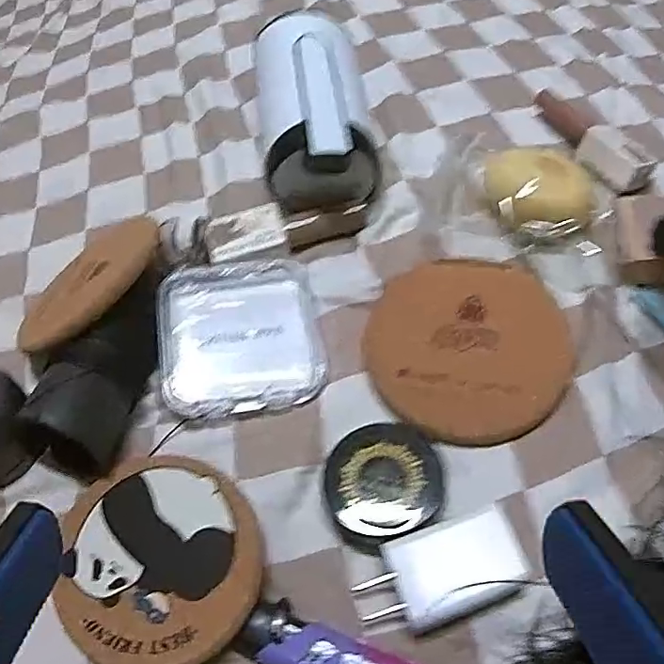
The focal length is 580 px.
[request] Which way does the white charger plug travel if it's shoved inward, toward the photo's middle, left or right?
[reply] Left
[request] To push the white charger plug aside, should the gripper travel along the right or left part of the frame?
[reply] Right
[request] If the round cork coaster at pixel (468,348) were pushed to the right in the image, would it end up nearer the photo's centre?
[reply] No
